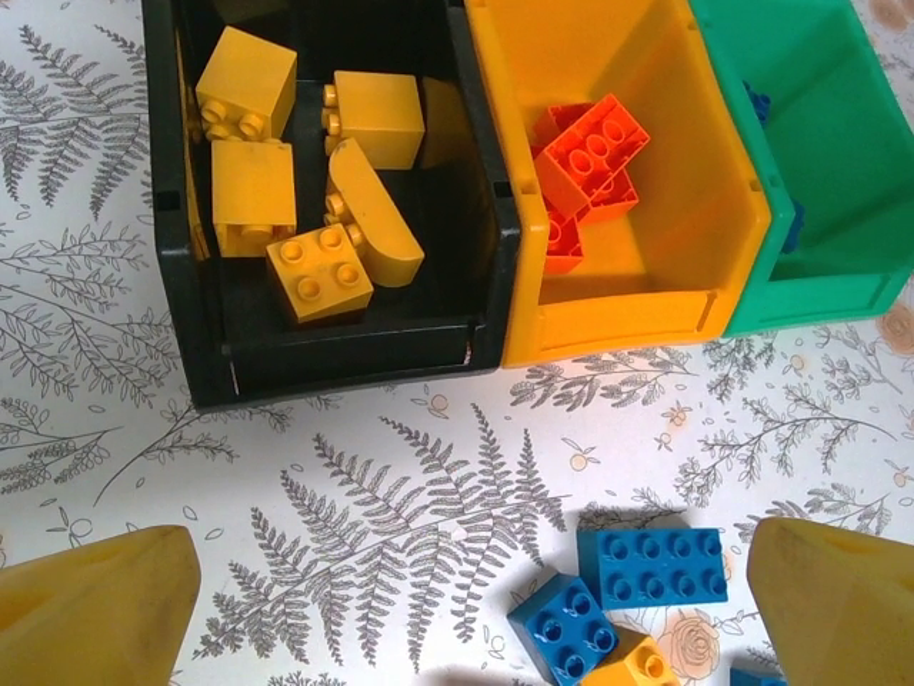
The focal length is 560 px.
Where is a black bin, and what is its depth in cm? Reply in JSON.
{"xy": [436, 327], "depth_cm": 21.7}
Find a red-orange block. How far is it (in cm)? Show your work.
Location: (594, 149)
Endpoints: (564, 132), (610, 178)
Apparent size = √((610 - 564)² + (178 - 132)²) = 65 px
Actual size ≈ 3.1 cm
Depth = focal length × actual size / apparent size = 560 × 3.1 / 65 = 26.7 cm
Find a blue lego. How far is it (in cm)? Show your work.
Location: (566, 635)
Endpoints: (529, 653), (599, 609)
Apparent size = √((599 - 529)² + (653 - 609)²) = 83 px
Actual size ≈ 3.4 cm
Depth = focal length × actual size / apparent size = 560 × 3.4 / 83 = 22.9 cm
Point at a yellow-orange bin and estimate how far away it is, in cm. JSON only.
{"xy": [661, 275], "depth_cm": 29.9}
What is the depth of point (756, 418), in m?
0.306
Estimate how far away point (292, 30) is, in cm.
25.2
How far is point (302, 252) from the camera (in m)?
0.213
